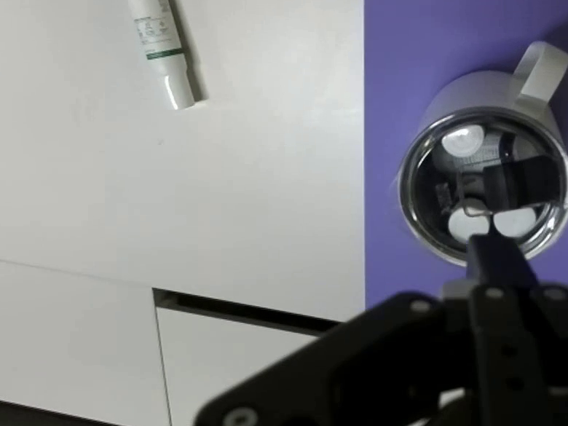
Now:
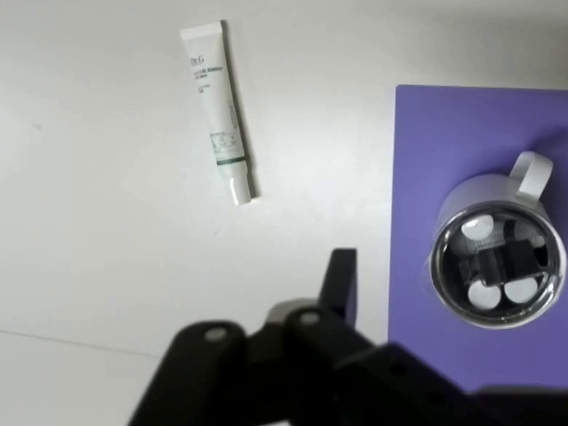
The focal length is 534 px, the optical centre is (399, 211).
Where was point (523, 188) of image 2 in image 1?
[526, 91]
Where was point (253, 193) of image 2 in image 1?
[197, 95]
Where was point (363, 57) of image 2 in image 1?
out of view
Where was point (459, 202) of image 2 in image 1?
[443, 106]
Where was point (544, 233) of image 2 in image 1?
[549, 151]
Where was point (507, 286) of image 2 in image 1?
[497, 217]
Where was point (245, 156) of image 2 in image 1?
[182, 49]
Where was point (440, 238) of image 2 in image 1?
[413, 153]
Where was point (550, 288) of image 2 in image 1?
[551, 222]
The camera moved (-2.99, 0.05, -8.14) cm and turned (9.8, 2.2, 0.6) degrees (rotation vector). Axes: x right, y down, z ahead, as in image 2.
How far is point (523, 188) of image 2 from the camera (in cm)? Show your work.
Same point in image 1: (526, 91)
Lens distortion: small
Without the rotation = (526, 91) rotated by (-9.8, -2.2, -0.6) degrees = (501, 184)
Disparity in x = 501 − 523 = -22 px
Pixels from centre = 501 − 399 = 102 px
Depth = (focal length × move right − pixels from centre × move ahead) / disparity = (534 × (-2.99) − 102 × (-8.14)) / (-22) = (-1596.66 − (-830.28)) / (-22) = -766.38 / (-22) = 34.8 cm
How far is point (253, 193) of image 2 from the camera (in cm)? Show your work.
Same point in image 1: (197, 95)
Lens distortion: small
Without the rotation = (197, 95) rotated by (-9.8, -2.2, -0.6) degrees = (177, 189)
Disparity in x = 177 − 253 = -76 px
Pixels from centre = 177 − 399 = -222 px
Depth = (focal length × move right − pixels from centre × move ahead) / disparity = (534 × (-2.99) − (-222) × (-8.14)) / (-76) = (-1596.66 − 1807.08) / (-76) = -3403.74 / (-76) = 44.8 cm
